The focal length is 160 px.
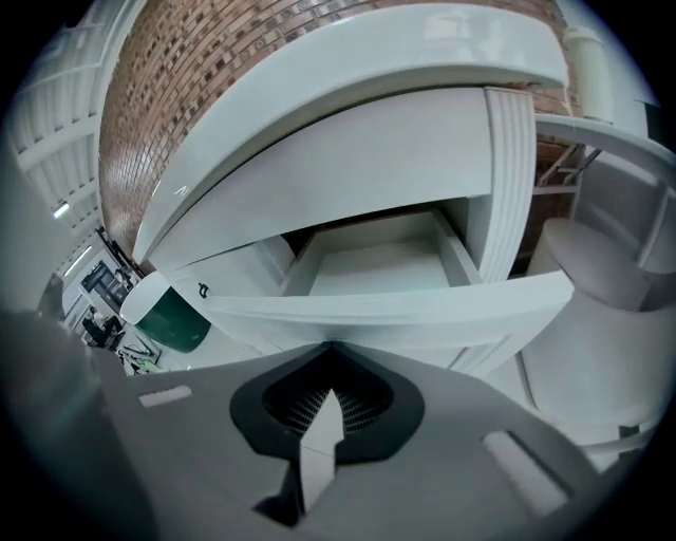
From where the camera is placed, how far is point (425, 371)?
60mm

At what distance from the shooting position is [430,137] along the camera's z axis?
91 millimetres

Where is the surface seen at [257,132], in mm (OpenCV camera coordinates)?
(-60, -98, 89)

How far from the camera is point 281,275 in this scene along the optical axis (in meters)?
0.246

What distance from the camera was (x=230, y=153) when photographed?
0.101m

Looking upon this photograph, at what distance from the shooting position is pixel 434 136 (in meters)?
0.090

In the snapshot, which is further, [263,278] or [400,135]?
[263,278]

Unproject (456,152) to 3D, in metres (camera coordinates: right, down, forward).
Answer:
(0.093, -0.090, 0.093)

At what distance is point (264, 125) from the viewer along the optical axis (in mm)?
85

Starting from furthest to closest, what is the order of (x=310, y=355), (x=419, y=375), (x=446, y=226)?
1. (x=446, y=226)
2. (x=310, y=355)
3. (x=419, y=375)

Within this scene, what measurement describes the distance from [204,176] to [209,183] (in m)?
0.020

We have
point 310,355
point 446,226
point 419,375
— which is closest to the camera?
point 419,375

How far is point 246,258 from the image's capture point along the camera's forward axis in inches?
8.98

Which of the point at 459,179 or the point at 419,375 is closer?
the point at 419,375

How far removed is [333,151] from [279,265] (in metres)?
0.181

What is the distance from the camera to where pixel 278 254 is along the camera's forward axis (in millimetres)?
241

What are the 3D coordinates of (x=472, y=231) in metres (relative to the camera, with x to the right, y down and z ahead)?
(0.160, -0.041, 0.156)

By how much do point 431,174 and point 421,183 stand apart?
0.011m

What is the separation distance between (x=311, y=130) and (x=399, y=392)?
0.170 metres

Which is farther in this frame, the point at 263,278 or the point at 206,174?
the point at 263,278

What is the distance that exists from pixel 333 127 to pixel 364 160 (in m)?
0.036

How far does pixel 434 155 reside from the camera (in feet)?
0.328

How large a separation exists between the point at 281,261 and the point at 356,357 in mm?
200
